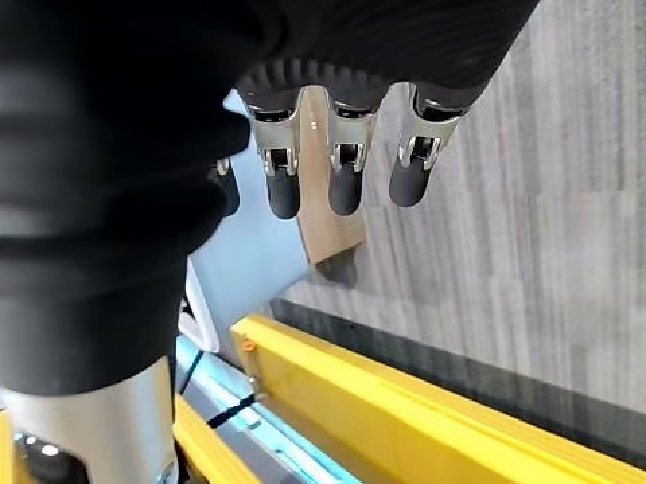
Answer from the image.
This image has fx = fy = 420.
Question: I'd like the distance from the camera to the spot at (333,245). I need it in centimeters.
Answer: 80.9 cm

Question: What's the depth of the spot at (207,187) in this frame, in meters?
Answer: 0.064 m

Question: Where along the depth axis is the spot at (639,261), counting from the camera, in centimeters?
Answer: 50.4 cm

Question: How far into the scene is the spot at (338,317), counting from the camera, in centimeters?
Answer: 106.9 cm

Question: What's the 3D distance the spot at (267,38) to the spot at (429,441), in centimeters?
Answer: 72.1 cm

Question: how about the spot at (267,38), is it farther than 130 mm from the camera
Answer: no

